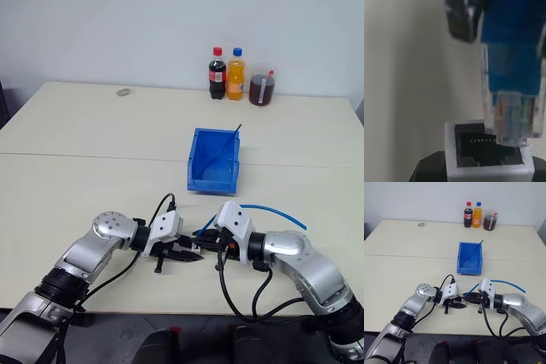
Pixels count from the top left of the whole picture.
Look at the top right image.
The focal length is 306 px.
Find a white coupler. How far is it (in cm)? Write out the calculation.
Position in the image: (487, 180)
Endpoints: (447, 180), (532, 175)
Span in pixels = sqrt((532 - 447)^2 + (180 - 175)^2) = 85 px
Real span: about 2.0 cm
Depth = focal length * real span / span in pixels = 306 * 2.0 / 85 = 7.2 cm
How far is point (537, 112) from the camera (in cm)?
6.3
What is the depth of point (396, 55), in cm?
15.5
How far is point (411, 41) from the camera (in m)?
0.16
